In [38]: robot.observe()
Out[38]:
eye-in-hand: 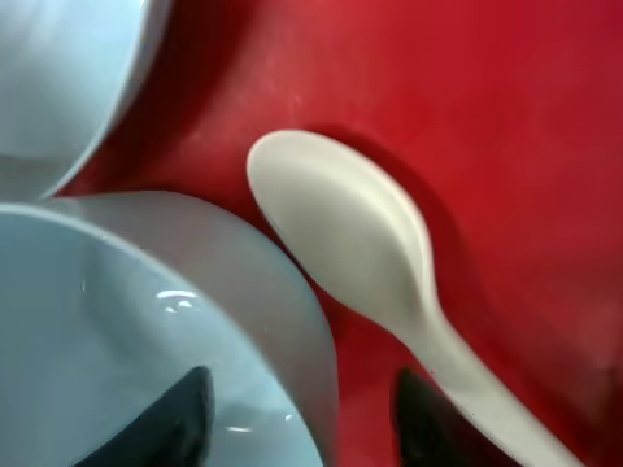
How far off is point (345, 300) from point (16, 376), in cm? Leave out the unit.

10.3

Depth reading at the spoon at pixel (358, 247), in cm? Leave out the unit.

10.1

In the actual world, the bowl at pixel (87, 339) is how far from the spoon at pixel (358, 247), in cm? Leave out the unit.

9.7

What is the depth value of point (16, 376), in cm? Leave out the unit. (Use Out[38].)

12.4

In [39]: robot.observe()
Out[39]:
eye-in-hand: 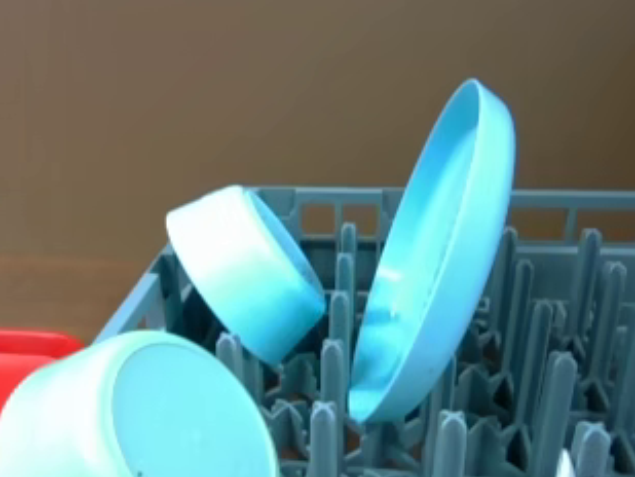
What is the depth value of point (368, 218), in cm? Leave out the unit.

52.3

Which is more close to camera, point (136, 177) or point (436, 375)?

point (436, 375)

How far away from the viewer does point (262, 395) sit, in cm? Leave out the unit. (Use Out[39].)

40.6

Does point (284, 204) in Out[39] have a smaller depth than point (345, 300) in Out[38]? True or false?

False.

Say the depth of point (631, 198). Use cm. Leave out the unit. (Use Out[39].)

49.6

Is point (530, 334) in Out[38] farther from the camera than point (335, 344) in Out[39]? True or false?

False.

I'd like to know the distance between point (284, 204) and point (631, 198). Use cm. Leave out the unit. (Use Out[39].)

24.7

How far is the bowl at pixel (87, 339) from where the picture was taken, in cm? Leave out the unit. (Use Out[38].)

13.6

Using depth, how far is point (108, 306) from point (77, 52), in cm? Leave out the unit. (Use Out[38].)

7.7

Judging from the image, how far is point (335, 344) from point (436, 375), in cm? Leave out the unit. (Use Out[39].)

12.1

